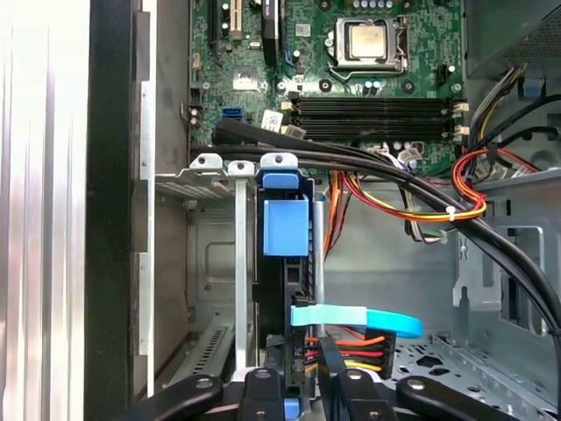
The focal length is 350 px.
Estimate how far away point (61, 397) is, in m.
0.309
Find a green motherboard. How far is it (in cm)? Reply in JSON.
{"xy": [230, 78], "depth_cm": 30.5}
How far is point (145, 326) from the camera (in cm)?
15.0
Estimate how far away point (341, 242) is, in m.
0.319
